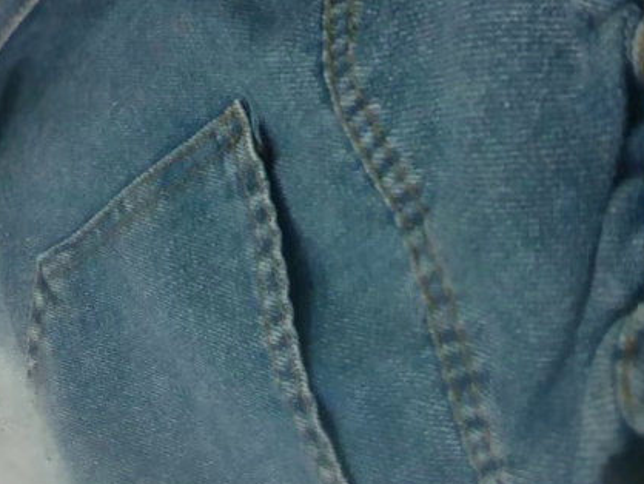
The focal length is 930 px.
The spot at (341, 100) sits 182 mm from the camera.
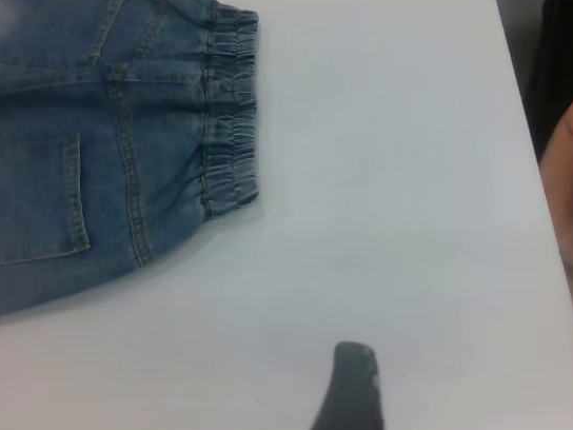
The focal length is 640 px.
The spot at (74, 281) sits 449 mm from the camera.
